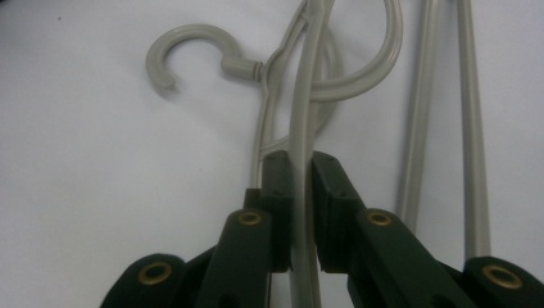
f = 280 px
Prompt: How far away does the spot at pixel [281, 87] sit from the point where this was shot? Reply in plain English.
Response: Roughly 19.1 cm from the viewpoint.

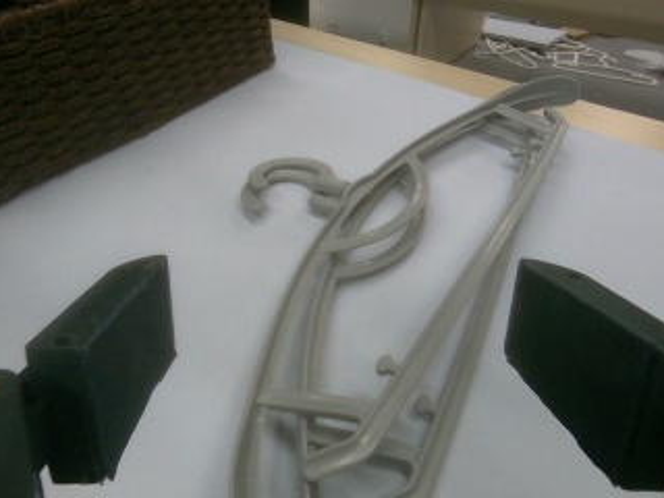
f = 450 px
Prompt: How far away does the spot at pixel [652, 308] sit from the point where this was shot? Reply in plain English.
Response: Roughly 26.8 cm from the viewpoint.

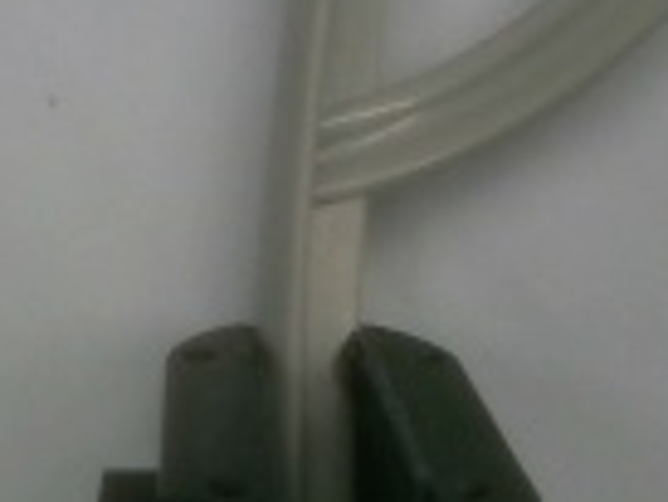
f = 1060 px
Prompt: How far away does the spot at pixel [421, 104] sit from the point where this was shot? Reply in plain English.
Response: Roughly 9.4 cm from the viewpoint.

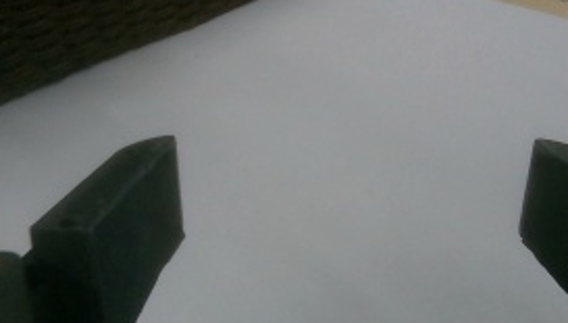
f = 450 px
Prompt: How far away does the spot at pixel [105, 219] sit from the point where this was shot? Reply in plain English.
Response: Roughly 7.1 cm from the viewpoint.

